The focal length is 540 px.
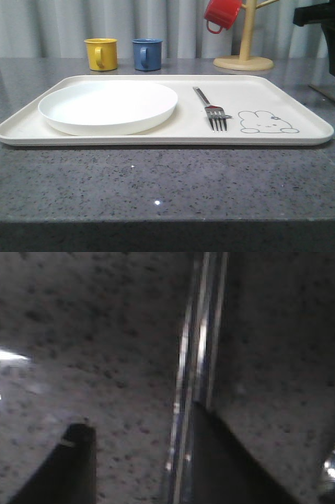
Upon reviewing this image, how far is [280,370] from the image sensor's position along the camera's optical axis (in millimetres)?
183

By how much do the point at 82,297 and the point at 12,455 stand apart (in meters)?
0.057

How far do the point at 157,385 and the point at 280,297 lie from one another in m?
0.049

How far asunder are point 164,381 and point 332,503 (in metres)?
0.075

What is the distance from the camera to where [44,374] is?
172 millimetres

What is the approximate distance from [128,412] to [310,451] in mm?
65

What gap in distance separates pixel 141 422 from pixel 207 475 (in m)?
0.080

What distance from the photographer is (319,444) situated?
193mm

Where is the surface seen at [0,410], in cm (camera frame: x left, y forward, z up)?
(5.4, 17.4, -1.0)

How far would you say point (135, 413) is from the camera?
0.592 feet

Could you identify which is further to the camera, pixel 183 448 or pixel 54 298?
pixel 183 448

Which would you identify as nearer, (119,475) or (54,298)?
(54,298)

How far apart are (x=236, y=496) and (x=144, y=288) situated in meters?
0.095

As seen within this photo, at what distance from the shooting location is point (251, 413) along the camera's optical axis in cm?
18.6

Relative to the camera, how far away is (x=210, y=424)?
113mm

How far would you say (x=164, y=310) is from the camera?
17.1 cm

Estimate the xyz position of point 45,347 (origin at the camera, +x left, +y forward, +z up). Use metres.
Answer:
(0.039, 0.169, 0.009)

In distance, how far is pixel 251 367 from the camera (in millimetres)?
181

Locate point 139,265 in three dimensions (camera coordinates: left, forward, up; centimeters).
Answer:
(0.9, 16.6, 3.5)

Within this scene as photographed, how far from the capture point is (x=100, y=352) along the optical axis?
17.2cm
